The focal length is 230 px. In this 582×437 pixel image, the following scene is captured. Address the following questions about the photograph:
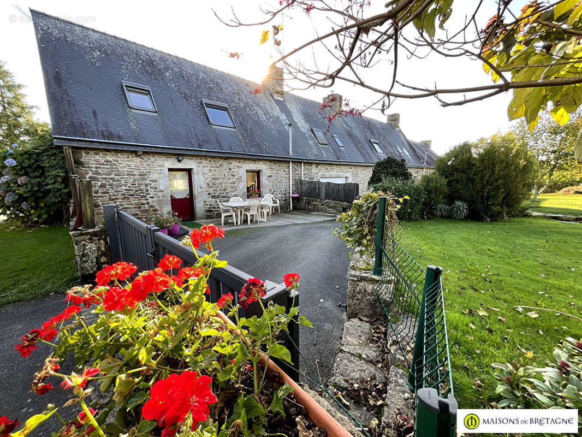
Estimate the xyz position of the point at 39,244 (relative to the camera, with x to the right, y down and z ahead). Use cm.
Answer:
(-662, 70, 596)

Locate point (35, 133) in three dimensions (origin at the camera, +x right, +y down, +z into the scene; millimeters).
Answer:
(-16805, -5614, 14859)

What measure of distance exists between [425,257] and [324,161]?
9603mm

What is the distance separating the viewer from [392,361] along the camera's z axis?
80.0 inches

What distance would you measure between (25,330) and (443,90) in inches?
189

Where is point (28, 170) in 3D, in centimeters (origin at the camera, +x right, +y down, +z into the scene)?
(-894, -165, 771)

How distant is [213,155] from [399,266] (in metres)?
8.19

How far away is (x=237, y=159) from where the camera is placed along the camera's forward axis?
32.6 ft

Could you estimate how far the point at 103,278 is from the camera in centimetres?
121

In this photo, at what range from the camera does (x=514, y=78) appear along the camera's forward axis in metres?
1.36

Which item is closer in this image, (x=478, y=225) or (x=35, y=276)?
(x=35, y=276)

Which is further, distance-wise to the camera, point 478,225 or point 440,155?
point 440,155

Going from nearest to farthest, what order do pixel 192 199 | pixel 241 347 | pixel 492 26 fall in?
pixel 241 347 < pixel 492 26 < pixel 192 199

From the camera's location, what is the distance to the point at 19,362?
7.57 feet

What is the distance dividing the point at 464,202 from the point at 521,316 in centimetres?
876

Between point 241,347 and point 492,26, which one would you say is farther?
point 492,26

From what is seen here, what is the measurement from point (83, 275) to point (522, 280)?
7116 mm

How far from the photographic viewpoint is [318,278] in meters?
4.15

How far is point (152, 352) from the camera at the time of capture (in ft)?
2.91

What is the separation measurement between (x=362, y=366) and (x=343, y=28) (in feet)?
8.45

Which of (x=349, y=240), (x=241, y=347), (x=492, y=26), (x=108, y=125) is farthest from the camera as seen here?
(x=108, y=125)

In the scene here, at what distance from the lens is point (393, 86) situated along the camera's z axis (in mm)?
1338

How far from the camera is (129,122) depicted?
764cm
